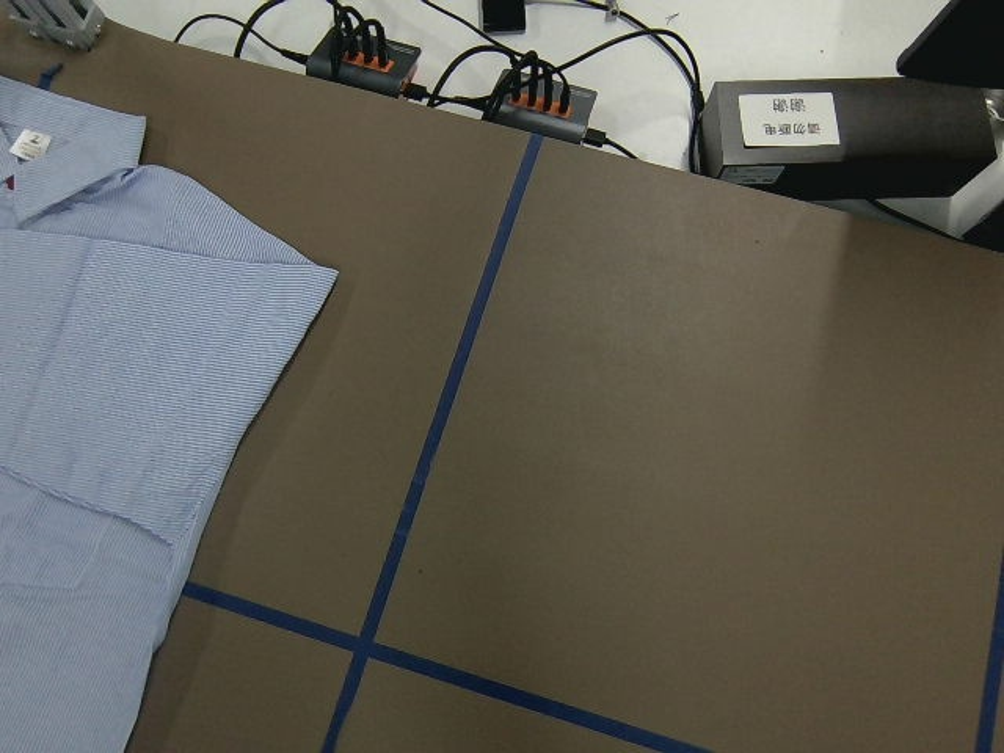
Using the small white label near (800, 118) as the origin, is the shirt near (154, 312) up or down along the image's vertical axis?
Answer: down
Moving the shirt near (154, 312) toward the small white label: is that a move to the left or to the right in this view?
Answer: right
